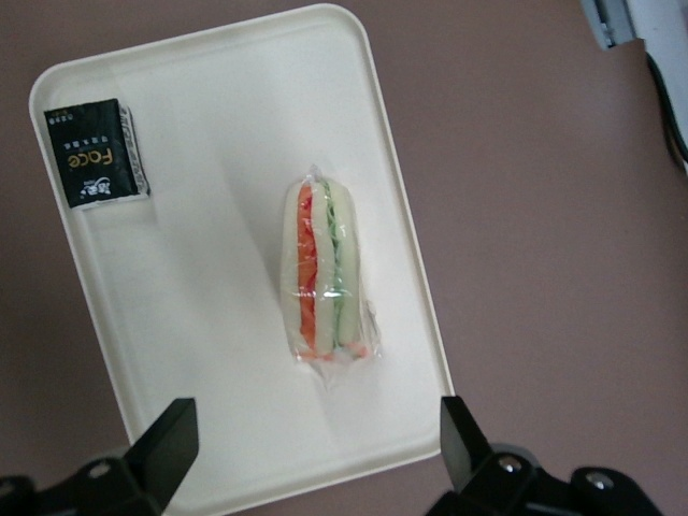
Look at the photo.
1. Say the depth of the point at (223, 246).
About 33.6 cm.
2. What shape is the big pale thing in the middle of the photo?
A rectangle with rounded corners.
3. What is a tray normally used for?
It is used for carrying or serving food and other items.
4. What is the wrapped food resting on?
The wrapped sandwich is on the cream tray.
